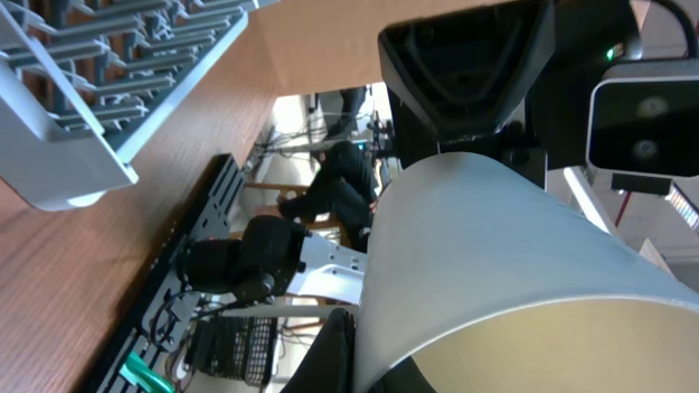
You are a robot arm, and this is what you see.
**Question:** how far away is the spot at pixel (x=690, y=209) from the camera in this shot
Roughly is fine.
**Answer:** 258 cm.

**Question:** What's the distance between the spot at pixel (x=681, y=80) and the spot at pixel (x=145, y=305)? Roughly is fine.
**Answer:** 46 cm.

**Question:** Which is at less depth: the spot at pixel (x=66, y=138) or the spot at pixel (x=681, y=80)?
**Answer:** The spot at pixel (x=681, y=80).

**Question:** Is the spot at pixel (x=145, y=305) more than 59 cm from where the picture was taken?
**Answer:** No.

